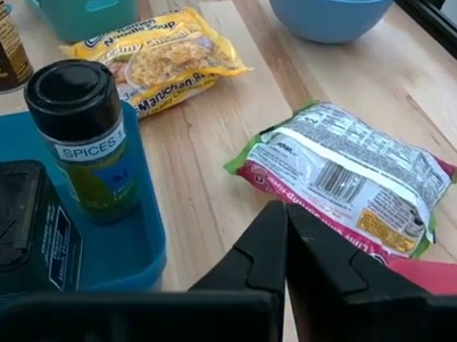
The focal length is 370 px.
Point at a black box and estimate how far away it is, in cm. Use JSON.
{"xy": [7, 222], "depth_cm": 16.2}
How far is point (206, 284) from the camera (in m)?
0.06
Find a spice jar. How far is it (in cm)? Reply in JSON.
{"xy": [90, 136], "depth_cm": 19.4}
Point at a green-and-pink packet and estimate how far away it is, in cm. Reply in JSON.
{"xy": [348, 177], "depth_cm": 25.4}
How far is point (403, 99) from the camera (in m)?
0.38
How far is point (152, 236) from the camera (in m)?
0.23
